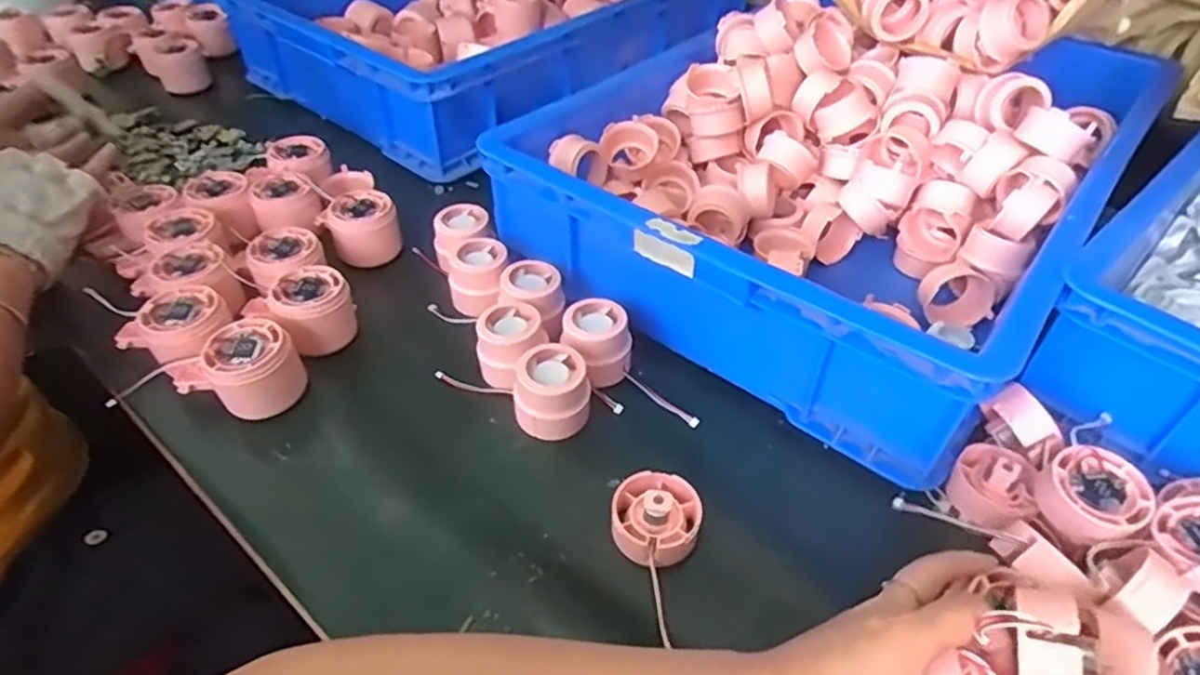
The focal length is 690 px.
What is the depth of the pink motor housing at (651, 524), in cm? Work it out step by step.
Edge pixels: (657, 471), (658, 568)
Real size ≈ 6.1 cm
Size in pixels = √((658 − 657)² + (568 − 471)²) = 97 px
Depth = focal length × real size / size in pixels = 690 × 6.1 / 97 = 43.4 cm
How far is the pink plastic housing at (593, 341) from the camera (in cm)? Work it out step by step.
Edge pixels: (596, 298), (596, 388)
Real size ≈ 7.0 cm
Size in pixels = 388 − 298 = 90 px
Depth = focal length × real size / size in pixels = 690 × 7.0 / 90 = 53.7 cm
